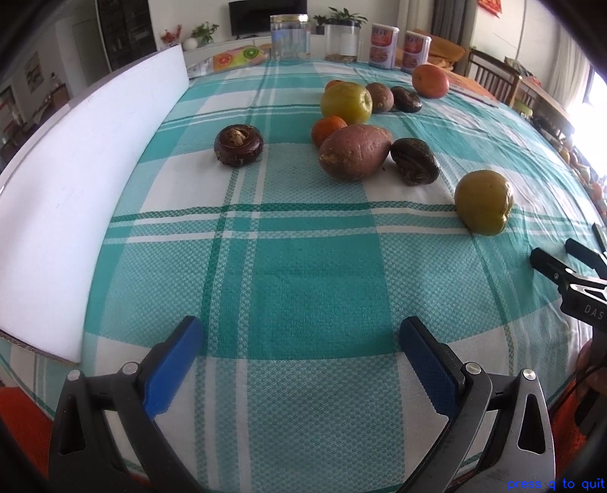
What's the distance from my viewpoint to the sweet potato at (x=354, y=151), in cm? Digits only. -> 13.7
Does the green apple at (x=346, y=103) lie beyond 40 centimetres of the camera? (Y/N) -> N
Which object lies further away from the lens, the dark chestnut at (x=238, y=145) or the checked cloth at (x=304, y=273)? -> dark chestnut
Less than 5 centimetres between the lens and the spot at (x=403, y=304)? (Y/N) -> N
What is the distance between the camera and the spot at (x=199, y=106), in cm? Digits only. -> 26.5
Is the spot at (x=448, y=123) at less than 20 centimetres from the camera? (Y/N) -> N
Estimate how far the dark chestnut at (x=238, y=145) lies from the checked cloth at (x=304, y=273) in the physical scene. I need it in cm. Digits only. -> 11.4
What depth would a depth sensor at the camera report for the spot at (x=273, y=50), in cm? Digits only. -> 38.7
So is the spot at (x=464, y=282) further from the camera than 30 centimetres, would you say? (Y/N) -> N
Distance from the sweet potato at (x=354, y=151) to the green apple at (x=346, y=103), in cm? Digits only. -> 8.4
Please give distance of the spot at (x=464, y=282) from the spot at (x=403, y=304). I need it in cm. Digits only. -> 4.9
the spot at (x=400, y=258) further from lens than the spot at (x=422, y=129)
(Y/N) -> N
